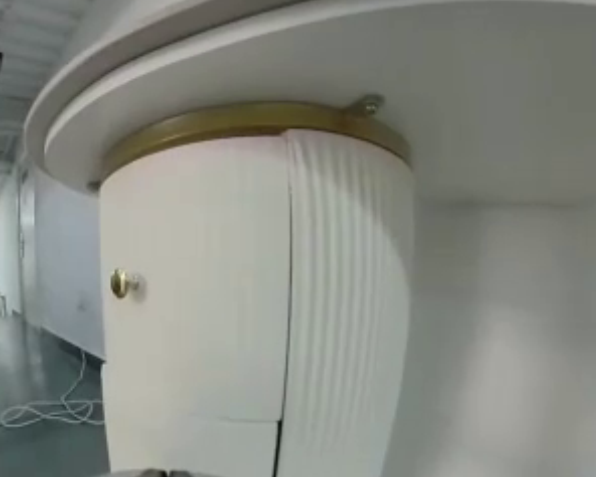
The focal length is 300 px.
Prompt: how far is the spot at column 168, row 139 from the spot at column 301, row 461 in real life
Response: 30.1 cm.

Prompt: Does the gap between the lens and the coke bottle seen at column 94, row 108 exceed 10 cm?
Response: Not visible.

